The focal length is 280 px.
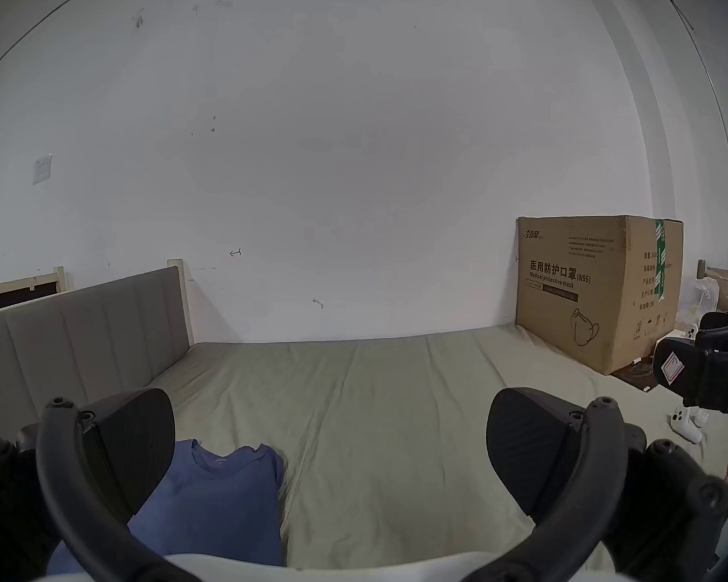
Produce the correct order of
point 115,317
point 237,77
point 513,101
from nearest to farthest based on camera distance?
point 115,317 < point 237,77 < point 513,101

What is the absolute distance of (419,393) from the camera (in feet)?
2.478

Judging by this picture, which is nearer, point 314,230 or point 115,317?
point 115,317

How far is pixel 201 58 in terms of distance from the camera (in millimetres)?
830

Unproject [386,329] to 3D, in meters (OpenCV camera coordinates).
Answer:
(0.097, 0.163, 1.189)

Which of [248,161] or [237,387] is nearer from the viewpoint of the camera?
[237,387]

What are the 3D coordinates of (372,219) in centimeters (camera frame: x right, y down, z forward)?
(3.6, -28.1, 108.8)

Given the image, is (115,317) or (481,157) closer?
(115,317)

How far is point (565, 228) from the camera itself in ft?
2.849

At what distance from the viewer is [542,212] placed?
45.72 inches

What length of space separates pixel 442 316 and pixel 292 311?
640 mm

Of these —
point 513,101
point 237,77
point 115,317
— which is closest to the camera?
point 115,317

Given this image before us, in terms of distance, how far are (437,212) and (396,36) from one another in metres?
0.851

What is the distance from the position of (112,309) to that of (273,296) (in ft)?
2.059

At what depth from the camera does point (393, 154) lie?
1.041 m

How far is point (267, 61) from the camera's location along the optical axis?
0.884m

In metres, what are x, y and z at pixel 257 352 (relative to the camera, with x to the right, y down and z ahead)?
(-0.408, 0.248, 1.030)

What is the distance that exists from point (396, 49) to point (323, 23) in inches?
14.03

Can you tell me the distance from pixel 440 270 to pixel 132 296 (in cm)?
115.4

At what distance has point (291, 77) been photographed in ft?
3.010

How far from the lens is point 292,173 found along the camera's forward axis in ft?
3.323

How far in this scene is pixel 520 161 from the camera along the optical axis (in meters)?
1.097

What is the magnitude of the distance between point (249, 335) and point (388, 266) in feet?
2.145
